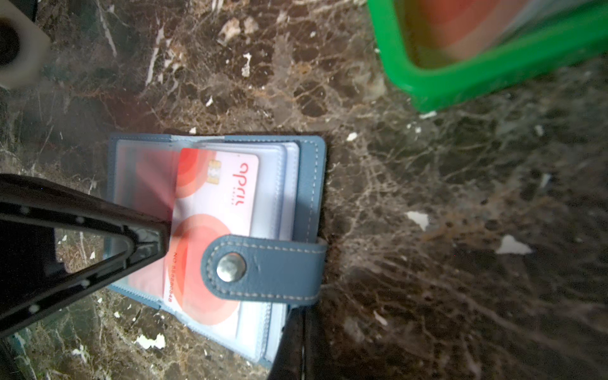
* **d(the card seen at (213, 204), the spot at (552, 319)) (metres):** 0.135
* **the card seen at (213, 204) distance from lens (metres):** 0.110
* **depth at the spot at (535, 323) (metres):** 0.068
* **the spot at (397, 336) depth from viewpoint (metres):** 0.083
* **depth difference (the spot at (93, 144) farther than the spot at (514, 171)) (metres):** 0.115
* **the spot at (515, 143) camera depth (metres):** 0.071
